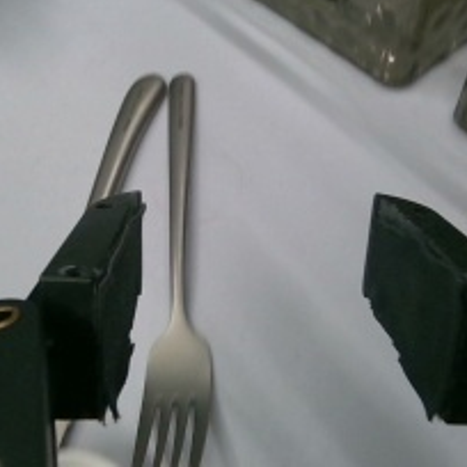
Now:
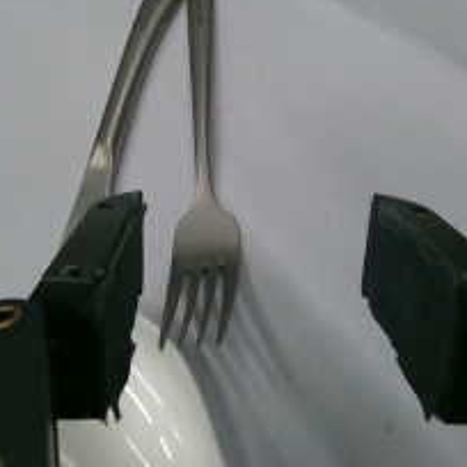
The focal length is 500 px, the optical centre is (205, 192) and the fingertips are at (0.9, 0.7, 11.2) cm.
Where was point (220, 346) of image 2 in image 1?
out of view
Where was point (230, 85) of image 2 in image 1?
[208, 196]
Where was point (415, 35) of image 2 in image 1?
[390, 152]
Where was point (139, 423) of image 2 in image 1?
out of view
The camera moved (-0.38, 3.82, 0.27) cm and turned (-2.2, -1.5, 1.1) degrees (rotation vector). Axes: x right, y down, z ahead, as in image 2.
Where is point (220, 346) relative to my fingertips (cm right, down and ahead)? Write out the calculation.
Match in image 1: out of view, so can't triangulate
Estimated depth ~ 15.3 cm
Right of the camera = (x - centre x) * depth / focal length = (220 - 205) * 15.3 / 500 = 0.5 cm
Down from the camera = (y - centre y) * depth / focal length = (346 - 192) * 15.3 / 500 = 4.7 cm
From the fingertips = (right, down, depth) - fingertips = (0.5, 4.7, 15.3) - (0.9, 0.7, 11.2) = (-0.4, 4.0, 4.1) cm
Between the fingers? no
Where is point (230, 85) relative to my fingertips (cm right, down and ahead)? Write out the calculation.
Match in image 1: (208, 196)
Lens distortion: small
With the camera's turn undone = (208, 196) rotated by (2.2, 1.5, -1.1) degrees = (221, 177)
Shift in y = 177 - 85 = 92 px
Pixels from centre = 177 - 192 = -15 px
Depth = (focal length * move down - pixels from centre * move ahead) / shift = (500 * 3.82 - (-15) * 0.27) / 92 = (1910 - (-4.05)) / 92 = 1914.05 / 92 = 20.8 cm
Right of the camera = (x - centre x) * depth / focal length = (230 - 205) * 20.8 / 500 = 1.0 cm
Down from the camera = (y - centre y) * depth / focal length = (85 - 192) * 20.8 / 500 = -4.5 cm
From the fingertips = (right, down, depth) - fingertips = (1.0, -4.5, 20.8) - (0.9, 0.7, 11.2) = (0.1, -5.2, 9.6) cm
Between the fingers? no
